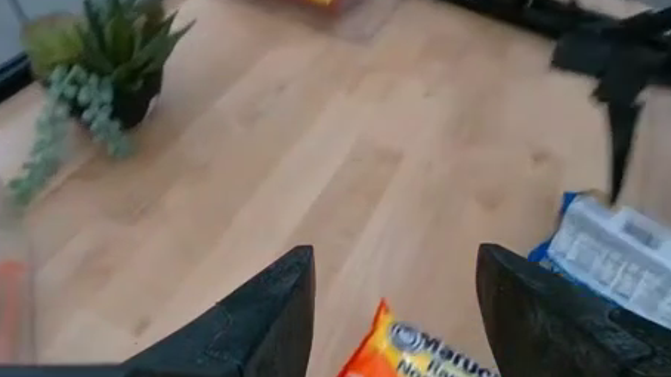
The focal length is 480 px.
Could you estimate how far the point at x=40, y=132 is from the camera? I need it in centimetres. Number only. 38.9
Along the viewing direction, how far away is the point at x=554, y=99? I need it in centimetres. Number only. 52.1
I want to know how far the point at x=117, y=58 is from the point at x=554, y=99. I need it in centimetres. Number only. 43.6
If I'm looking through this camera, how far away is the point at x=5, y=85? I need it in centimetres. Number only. 44.2
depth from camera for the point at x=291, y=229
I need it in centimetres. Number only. 38.3
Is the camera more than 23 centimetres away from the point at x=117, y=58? yes
